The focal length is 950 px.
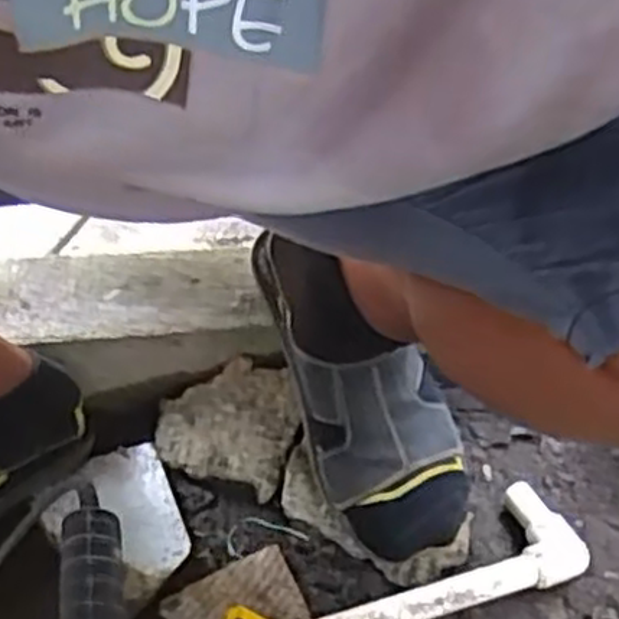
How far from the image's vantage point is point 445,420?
673 millimetres

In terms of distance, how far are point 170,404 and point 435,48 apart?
1.651 ft

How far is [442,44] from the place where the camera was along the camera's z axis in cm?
24.1

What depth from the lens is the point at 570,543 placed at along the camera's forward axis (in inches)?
25.27

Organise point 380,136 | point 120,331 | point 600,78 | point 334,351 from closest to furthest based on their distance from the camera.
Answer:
1. point 600,78
2. point 380,136
3. point 334,351
4. point 120,331

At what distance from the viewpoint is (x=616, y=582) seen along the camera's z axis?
663 mm

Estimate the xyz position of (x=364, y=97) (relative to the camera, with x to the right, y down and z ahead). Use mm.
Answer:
(15, -58, 263)

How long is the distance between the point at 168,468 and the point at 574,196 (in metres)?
0.416

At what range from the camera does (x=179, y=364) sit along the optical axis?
0.712m

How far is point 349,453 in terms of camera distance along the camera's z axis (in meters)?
0.628

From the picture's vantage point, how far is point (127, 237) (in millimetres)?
1416

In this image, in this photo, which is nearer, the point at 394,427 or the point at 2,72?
the point at 2,72

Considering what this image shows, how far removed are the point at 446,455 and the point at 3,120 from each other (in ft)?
1.522

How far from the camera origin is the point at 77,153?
274 millimetres

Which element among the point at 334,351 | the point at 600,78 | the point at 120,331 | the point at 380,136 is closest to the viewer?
the point at 600,78

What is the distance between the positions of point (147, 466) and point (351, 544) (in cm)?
15.6

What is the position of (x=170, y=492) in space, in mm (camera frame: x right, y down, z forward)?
(-98, 130, 660)

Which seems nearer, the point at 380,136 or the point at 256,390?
the point at 380,136

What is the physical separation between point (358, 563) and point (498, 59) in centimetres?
47.3

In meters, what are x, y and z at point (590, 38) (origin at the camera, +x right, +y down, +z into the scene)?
(0.064, -0.062, 0.225)

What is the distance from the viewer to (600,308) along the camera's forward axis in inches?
13.02

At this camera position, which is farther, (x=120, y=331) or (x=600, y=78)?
(x=120, y=331)

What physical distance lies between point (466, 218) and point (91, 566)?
0.268 m
